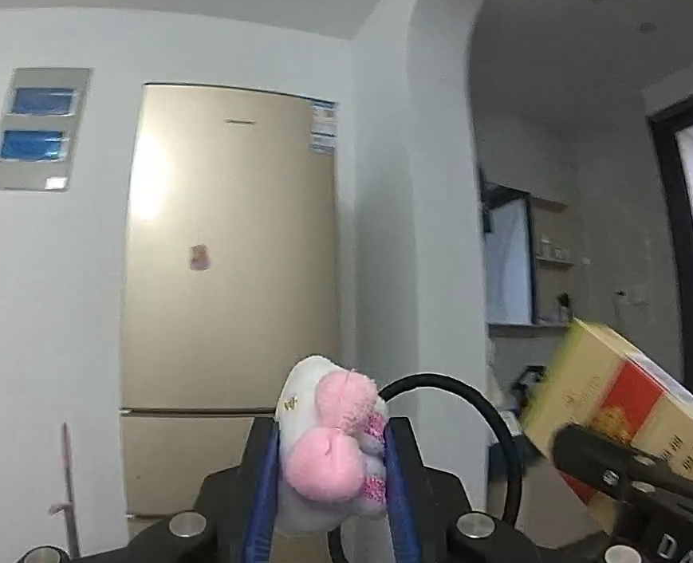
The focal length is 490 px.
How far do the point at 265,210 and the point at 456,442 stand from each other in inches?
33.21

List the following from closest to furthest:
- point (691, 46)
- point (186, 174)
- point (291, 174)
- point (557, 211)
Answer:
1. point (186, 174)
2. point (291, 174)
3. point (691, 46)
4. point (557, 211)

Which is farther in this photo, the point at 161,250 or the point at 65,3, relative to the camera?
the point at 65,3

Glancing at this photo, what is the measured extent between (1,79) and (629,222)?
2.757 meters

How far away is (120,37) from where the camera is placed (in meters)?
1.636

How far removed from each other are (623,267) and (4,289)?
2.528 m

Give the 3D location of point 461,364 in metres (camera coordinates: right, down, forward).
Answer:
(0.339, 0.243, 1.405)

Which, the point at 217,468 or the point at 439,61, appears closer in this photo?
the point at 217,468

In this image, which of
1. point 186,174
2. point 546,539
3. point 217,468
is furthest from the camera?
point 546,539

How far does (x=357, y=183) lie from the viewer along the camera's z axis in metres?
1.857

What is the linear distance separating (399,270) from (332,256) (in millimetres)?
348

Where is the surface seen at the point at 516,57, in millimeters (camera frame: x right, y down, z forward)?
(723, -957, 1840)

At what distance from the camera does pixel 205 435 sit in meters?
1.040

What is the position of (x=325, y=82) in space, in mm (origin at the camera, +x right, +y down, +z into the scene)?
(-82, -831, 1929)

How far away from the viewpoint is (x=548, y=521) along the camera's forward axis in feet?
4.631

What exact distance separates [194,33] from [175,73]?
220 mm

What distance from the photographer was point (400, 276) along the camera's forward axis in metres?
1.494

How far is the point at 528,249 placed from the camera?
83.61 inches

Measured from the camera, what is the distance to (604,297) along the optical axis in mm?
2116

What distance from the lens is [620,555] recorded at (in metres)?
0.061

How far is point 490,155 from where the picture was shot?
7.037ft

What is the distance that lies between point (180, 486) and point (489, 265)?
63.71 inches

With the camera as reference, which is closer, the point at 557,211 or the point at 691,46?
the point at 691,46
